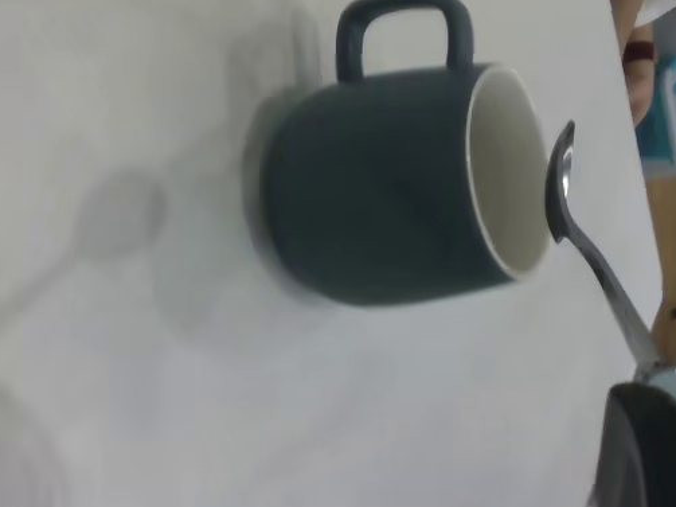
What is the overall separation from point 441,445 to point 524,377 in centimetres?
11.9

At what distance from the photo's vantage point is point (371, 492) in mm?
368

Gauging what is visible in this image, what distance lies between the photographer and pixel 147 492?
265 mm

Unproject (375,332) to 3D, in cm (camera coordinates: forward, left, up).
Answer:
(38.0, -1.7, -3.7)

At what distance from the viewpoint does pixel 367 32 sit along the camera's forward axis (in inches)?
15.49

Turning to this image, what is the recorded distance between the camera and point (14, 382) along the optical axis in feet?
0.755

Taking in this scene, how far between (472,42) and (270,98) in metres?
0.082

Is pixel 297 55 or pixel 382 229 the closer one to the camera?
pixel 382 229

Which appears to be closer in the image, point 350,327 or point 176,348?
point 176,348

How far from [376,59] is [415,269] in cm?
14.8

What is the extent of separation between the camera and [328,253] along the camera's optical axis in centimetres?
30.3

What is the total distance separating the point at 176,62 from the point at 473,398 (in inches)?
10.23

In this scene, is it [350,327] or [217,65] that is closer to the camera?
[217,65]

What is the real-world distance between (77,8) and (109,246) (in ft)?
0.240

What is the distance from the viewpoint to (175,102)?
28.8 centimetres

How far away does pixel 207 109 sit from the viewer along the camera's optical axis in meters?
0.300

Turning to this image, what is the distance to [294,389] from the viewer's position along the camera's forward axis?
32.9 cm

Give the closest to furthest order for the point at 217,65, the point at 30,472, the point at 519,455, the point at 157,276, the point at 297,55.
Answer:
the point at 30,472 → the point at 157,276 → the point at 217,65 → the point at 297,55 → the point at 519,455

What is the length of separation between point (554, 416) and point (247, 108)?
0.345 meters

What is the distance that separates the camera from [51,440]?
0.239 meters

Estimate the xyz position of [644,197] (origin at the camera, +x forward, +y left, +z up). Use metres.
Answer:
(0.813, -0.306, 0.056)

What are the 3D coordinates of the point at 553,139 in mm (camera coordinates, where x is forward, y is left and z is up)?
(604, -159, 85)

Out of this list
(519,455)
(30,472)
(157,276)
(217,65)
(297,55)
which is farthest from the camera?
(519,455)
